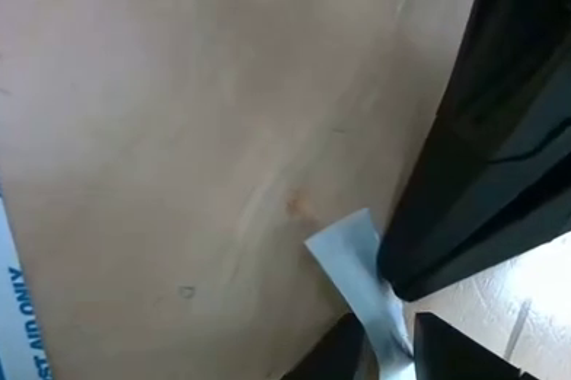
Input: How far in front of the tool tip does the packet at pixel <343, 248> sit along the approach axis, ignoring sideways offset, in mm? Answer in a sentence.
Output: The approach depth from the fingertips to the packet at pixel <343, 248> is about 6 millimetres.
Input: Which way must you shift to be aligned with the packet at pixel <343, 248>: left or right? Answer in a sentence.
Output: To reach the packet at pixel <343, 248>, the hand has to go left.
